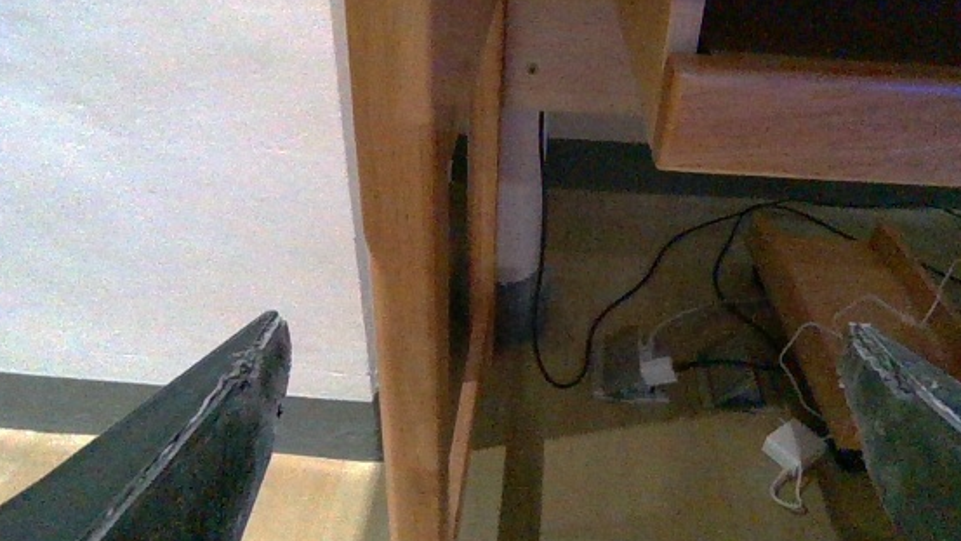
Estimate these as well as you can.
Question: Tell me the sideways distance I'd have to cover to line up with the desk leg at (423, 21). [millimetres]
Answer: left by 41

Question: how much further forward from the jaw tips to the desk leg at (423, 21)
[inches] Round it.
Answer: 8

